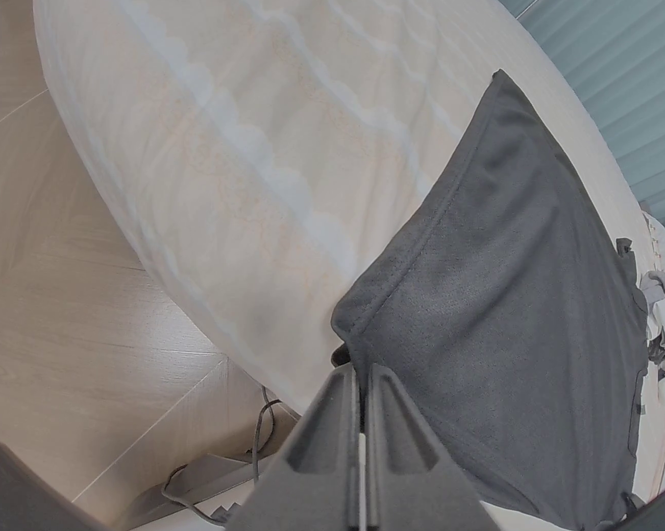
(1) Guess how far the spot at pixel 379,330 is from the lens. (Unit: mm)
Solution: It's 116 mm away.
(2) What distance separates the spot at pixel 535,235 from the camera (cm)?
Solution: Somewhere near 17.9 cm.
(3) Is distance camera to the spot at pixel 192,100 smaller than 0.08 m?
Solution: No.
